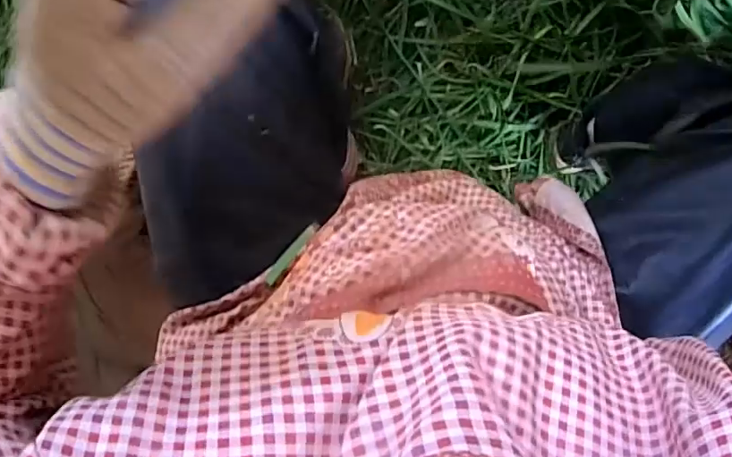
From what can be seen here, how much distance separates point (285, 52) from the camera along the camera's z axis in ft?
1.298

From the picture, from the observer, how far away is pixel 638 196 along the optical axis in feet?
1.379

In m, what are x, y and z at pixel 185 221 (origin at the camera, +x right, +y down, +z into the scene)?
(-0.127, -0.001, 0.375)

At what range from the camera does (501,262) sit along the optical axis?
1.115ft

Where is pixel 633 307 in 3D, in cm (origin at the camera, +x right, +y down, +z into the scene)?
(19.9, 6.8, 38.1)

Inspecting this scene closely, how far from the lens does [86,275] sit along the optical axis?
2.936 feet

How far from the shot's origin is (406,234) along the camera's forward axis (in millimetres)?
370

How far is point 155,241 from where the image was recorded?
410 millimetres

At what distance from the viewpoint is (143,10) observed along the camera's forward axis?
6.20 inches

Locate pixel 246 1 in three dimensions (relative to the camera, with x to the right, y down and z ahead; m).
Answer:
(-0.042, -0.075, 0.172)

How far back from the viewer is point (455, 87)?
72.8cm

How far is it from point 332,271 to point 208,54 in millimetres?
213

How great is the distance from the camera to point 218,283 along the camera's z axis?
39.0 centimetres

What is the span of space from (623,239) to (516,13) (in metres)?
0.412
